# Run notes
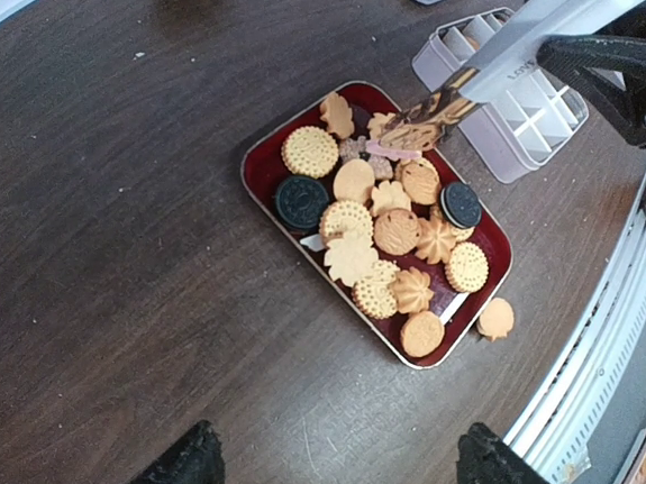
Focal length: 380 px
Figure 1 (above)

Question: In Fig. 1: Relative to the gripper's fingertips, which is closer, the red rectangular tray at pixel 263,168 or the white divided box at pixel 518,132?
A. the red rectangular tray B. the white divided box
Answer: A. the red rectangular tray

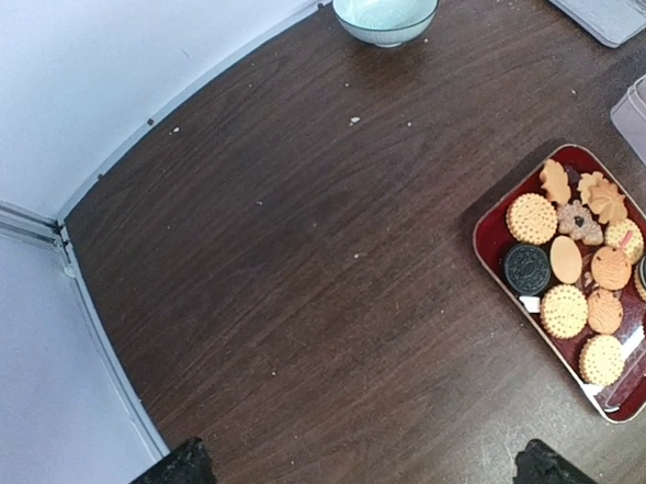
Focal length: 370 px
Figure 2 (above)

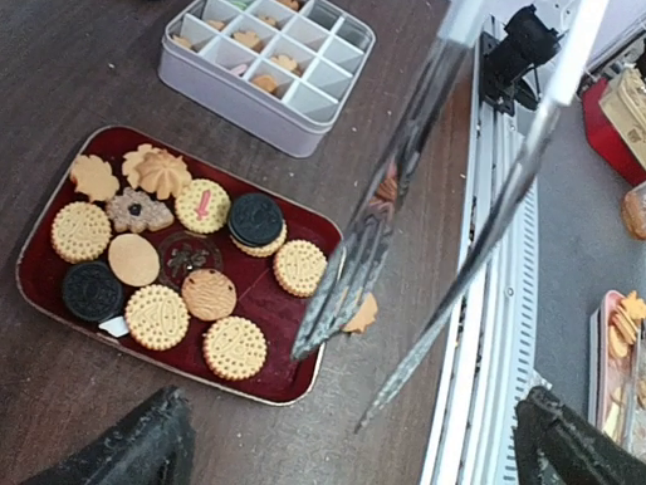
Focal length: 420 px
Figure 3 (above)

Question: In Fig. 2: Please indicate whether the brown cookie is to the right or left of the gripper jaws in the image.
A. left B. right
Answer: B. right

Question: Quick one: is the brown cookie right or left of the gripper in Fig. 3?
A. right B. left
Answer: B. left

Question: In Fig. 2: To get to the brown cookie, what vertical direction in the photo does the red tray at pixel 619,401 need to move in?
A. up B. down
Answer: A. up

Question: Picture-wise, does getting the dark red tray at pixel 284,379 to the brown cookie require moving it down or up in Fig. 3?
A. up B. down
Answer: A. up

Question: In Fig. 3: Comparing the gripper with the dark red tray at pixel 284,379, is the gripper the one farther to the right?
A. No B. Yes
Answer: B. Yes

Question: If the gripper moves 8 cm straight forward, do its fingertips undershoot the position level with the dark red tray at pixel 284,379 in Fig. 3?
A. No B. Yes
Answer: B. Yes

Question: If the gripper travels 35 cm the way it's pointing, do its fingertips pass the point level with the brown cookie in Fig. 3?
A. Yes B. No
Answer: A. Yes

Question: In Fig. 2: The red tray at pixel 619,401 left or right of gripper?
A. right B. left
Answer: A. right

